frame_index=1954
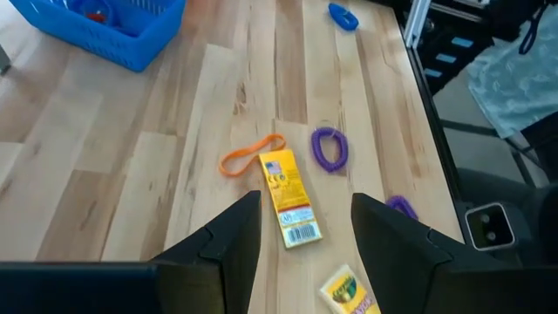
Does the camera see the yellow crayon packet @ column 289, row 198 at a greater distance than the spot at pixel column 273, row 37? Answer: No
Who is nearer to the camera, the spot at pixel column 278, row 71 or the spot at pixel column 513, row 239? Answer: The spot at pixel column 513, row 239
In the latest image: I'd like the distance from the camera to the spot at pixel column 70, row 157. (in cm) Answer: 25.2 cm
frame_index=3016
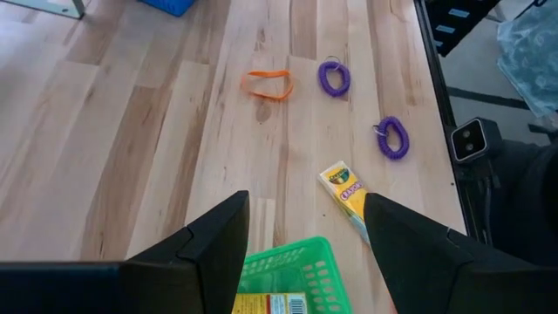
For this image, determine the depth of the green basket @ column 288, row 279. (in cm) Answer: 26.0 cm
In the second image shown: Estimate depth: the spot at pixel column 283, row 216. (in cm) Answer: 29.3 cm
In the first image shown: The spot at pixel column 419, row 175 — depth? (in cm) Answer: 34.9 cm
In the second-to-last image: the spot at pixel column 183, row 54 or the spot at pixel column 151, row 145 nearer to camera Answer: The spot at pixel column 151, row 145
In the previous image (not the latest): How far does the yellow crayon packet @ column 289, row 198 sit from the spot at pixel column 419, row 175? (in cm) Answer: 18.2 cm
